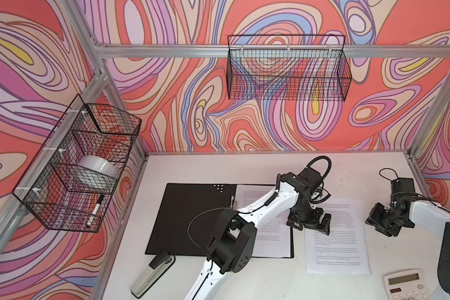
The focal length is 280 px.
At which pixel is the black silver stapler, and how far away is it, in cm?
(148, 279), 84.6 cm
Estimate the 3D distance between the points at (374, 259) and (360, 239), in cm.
7.9
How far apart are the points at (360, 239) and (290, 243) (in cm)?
24.8
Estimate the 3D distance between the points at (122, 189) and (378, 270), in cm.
97.9
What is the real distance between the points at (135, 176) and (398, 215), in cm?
102.6
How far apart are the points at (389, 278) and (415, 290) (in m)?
0.082
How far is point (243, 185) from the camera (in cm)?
112.1
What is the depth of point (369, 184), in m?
1.130
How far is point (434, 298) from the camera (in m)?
0.604
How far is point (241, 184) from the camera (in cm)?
112.9
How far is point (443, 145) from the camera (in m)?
1.080
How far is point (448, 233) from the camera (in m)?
0.524
